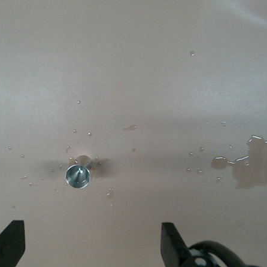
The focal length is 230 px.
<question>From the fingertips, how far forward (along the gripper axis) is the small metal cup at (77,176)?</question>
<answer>29.6 cm</answer>
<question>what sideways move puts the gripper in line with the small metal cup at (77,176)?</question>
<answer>4.9 cm left</answer>
